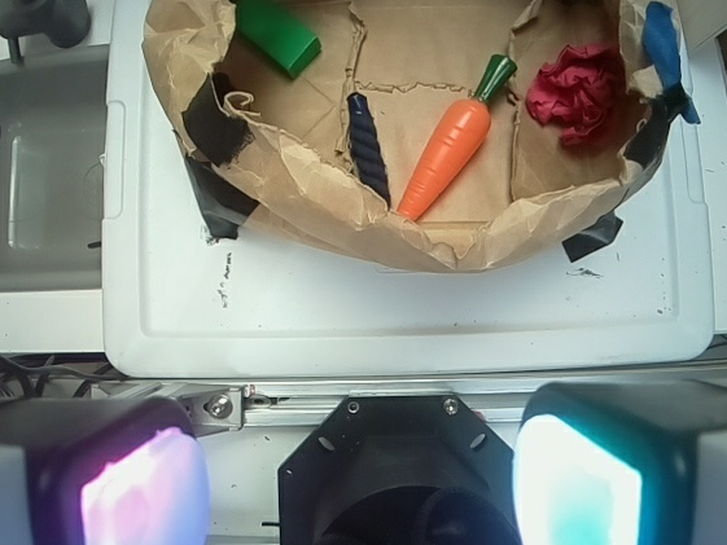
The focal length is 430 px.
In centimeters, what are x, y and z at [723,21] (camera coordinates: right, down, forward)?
(23.3, -16.2, 25.0)

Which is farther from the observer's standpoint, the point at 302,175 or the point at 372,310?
the point at 372,310

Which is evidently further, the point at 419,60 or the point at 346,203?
the point at 419,60

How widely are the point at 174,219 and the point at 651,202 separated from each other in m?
0.323

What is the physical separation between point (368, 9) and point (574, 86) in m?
0.145

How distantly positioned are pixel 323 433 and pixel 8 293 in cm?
26.3

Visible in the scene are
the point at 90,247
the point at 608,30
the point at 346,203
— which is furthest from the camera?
the point at 90,247

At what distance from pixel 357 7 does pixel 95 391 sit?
328 millimetres

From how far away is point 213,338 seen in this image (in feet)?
0.911

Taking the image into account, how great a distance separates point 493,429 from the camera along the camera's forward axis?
275mm

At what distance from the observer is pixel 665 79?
16.9 centimetres

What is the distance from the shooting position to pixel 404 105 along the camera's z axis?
0.925 ft

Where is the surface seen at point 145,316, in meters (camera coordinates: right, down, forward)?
(-0.146, 0.030, 0.279)

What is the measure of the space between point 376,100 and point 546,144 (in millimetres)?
115

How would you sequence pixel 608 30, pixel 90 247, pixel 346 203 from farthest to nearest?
pixel 90 247 → pixel 608 30 → pixel 346 203

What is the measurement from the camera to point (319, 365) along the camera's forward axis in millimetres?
277

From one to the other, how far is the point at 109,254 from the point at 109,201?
0.037 m

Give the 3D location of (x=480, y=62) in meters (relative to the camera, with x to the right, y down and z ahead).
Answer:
(0.079, -0.141, 0.284)

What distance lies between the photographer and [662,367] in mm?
283

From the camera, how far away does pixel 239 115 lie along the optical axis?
0.498 ft

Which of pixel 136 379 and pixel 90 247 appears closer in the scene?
pixel 136 379

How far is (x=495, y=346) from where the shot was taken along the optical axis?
278 millimetres

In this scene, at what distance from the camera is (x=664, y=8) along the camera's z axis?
18.1cm
